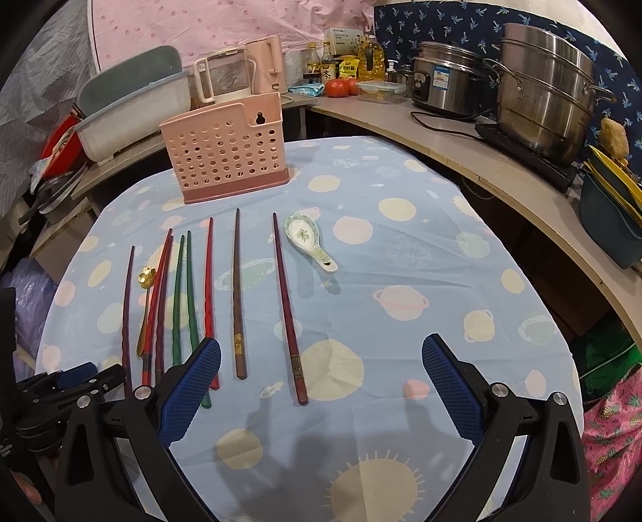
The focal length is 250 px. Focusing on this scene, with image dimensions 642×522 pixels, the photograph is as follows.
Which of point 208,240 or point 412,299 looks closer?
point 412,299

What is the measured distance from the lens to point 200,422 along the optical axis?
0.151 m

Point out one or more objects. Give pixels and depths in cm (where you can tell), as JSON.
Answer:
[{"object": "curved counter", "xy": [462, 157], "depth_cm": 39.2}, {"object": "white dish tub", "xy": [133, 113]}, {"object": "rice cooker", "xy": [445, 86], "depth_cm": 53.1}, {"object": "holder", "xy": [227, 147], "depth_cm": 31.2}]

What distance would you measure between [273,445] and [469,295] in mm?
223

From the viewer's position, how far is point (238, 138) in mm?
307

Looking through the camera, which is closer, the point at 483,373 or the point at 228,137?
the point at 483,373

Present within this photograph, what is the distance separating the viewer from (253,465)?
0.130 m

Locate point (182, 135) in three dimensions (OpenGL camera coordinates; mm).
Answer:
(-203, 196, -280)

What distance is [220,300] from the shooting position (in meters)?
0.231

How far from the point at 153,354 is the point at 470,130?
0.830m

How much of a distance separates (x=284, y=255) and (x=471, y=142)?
1.727 ft

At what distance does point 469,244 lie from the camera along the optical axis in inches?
10.70

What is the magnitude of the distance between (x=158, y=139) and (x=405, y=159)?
0.663 meters

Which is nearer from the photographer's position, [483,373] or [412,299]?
[483,373]

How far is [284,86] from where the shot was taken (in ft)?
2.403

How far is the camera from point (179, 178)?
0.333 metres

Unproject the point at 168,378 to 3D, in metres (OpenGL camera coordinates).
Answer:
(-0.056, -0.039, -0.072)

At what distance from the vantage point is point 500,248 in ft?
0.878
